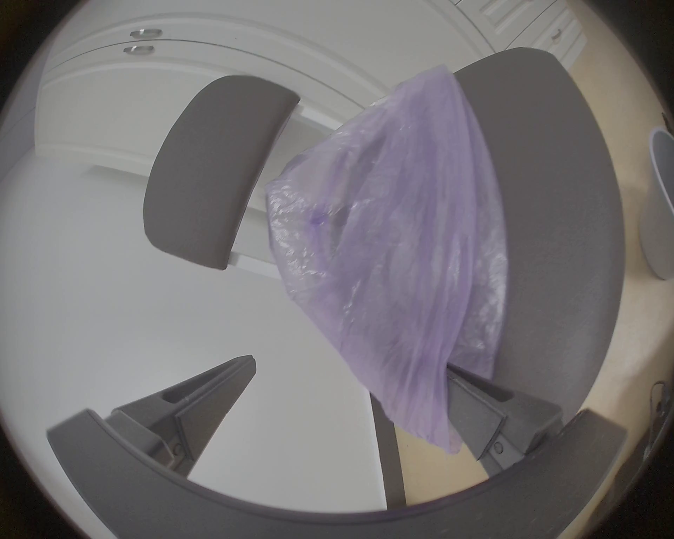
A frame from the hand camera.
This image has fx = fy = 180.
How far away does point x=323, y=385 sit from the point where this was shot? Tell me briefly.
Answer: 21.1 inches or so.
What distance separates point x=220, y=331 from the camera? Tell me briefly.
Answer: It's 18.6 inches away.
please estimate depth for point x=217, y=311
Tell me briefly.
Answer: 19.7 inches, roughly.
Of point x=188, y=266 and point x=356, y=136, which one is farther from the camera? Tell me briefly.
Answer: My answer is point x=188, y=266.
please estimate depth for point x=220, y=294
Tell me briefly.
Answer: Around 21.1 inches.
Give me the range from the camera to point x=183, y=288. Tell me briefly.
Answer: Around 17.7 inches.
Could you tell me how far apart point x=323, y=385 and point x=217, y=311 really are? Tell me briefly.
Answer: About 16.3 inches.
